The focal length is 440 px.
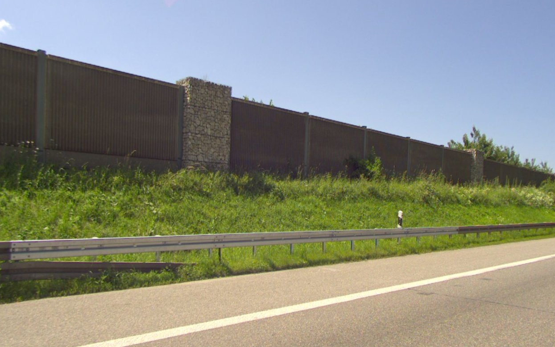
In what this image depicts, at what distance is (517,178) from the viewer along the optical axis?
144ft

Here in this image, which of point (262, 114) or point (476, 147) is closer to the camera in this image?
point (262, 114)

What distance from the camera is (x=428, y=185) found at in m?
26.3

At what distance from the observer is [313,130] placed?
22163 millimetres

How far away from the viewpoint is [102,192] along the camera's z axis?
41.9 ft

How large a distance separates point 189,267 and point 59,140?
23.4 feet

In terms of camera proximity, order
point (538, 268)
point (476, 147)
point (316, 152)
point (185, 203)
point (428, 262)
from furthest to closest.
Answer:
point (476, 147) > point (316, 152) > point (185, 203) > point (428, 262) > point (538, 268)

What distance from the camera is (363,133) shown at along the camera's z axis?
25178mm

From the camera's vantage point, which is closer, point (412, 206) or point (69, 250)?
point (69, 250)

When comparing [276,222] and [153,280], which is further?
[276,222]

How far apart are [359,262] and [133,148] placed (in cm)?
866

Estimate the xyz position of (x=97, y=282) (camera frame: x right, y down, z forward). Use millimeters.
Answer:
(-3248, 1871, 7718)

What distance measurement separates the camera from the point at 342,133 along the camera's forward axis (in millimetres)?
23776

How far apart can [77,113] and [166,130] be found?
10.7 feet

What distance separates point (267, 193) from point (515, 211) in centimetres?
2328

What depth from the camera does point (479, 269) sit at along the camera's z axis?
10.8m

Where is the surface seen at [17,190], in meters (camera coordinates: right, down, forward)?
(-6.74, 0.41, 11.18)

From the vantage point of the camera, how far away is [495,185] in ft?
118

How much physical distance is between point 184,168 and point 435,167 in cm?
2136

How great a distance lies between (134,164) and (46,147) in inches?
105

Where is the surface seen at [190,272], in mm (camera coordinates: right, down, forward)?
(-1842, 2004, 9141)

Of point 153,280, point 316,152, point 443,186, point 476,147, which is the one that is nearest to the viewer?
point 153,280

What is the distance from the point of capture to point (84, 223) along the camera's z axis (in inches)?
443
